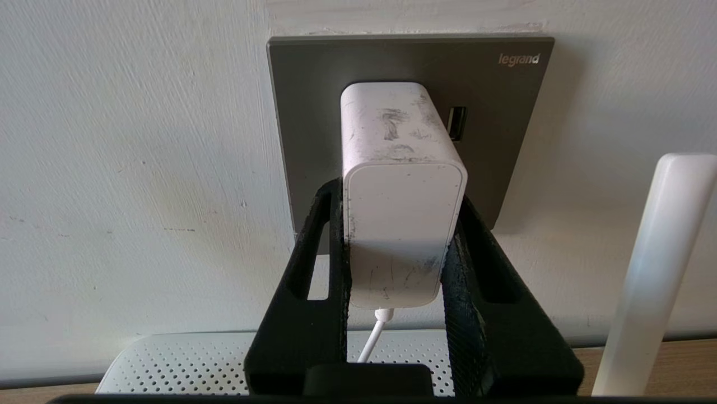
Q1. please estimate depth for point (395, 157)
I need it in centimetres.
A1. 8.6 cm

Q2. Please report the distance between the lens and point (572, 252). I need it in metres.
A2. 0.181 m

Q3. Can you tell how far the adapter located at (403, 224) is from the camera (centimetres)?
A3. 9.6 cm

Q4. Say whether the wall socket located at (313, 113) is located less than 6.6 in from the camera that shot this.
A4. yep

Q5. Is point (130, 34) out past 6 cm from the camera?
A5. yep

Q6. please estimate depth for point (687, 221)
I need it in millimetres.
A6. 86 mm

